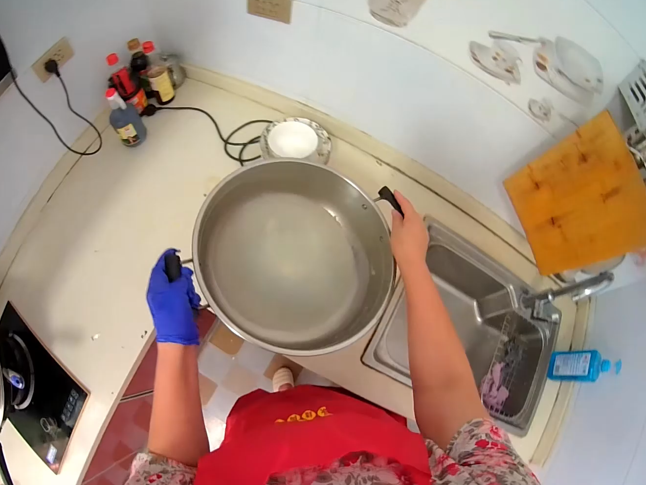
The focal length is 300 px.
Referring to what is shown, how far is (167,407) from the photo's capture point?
0.956ft

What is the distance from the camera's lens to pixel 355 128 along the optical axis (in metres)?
0.801

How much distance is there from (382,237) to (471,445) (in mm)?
390

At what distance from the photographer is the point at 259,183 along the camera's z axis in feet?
1.944

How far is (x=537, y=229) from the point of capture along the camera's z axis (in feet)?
1.724

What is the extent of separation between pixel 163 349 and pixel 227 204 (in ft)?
1.043

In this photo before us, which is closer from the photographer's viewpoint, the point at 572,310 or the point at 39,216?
the point at 39,216

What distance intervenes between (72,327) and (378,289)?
762 millimetres

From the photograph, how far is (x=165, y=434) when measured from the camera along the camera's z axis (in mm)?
280

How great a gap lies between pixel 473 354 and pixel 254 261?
0.874 meters

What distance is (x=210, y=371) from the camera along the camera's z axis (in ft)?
4.067

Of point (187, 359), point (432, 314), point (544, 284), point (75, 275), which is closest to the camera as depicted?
point (187, 359)

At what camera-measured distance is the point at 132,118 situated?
667 mm

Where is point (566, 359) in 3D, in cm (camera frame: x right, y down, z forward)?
(74.5, 33.3, 63.2)

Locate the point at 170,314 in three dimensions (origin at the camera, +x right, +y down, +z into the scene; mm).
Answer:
(-182, 84, 320)

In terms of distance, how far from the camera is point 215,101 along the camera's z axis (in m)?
0.817

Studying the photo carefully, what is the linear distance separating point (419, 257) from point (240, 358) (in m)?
1.077

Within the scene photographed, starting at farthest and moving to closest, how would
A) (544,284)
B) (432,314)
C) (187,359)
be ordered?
(544,284), (432,314), (187,359)

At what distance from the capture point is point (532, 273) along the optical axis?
77.3 centimetres

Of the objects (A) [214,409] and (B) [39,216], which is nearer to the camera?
(B) [39,216]

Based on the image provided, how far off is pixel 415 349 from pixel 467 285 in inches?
31.71

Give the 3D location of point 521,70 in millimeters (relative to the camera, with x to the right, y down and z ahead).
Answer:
(390, -335, 418)
